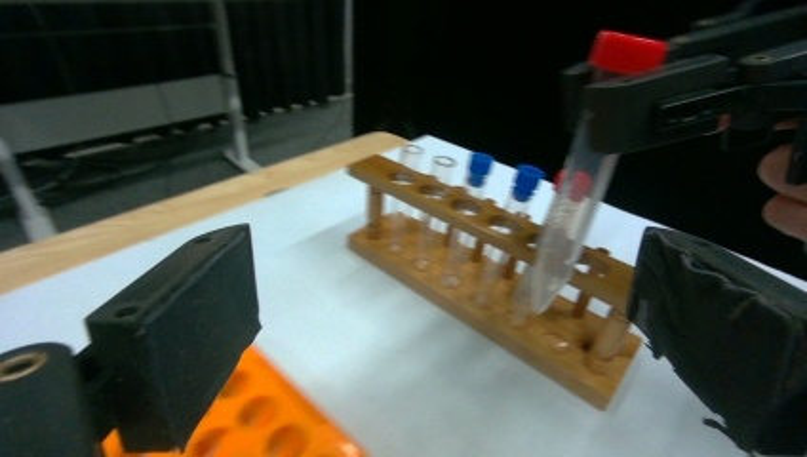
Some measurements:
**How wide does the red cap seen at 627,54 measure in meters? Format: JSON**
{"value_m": 0.011}

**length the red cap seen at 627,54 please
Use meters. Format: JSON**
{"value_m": 0.022}

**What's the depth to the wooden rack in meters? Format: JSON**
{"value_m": 0.287}

